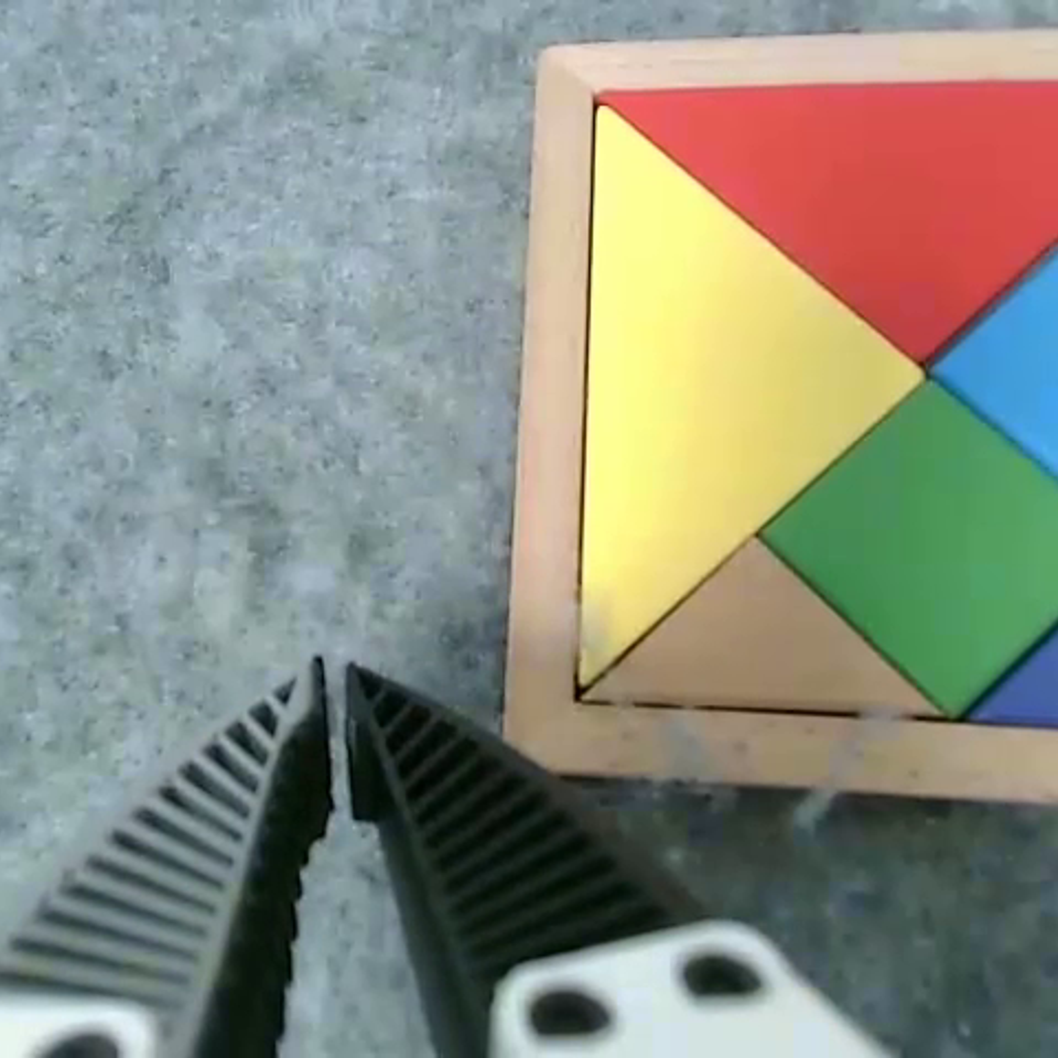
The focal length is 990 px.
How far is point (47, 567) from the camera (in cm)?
16.7
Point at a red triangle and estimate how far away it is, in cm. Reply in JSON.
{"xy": [918, 197], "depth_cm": 15.6}
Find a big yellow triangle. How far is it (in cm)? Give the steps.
Location: (737, 375)
Opposite edges: (589, 396), (890, 406)
Size in pixels = sqrt((890 - 589)^2 + (406 - 396)^2) = 301 px
True size ≈ 4.4 cm
Depth = focal length * true size / size in pixels = 990 * 4.4 / 301 = 14.5 cm
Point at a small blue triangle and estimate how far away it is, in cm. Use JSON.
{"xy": [1030, 364], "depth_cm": 14.7}
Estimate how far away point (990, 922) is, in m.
0.14
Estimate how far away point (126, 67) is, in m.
0.19
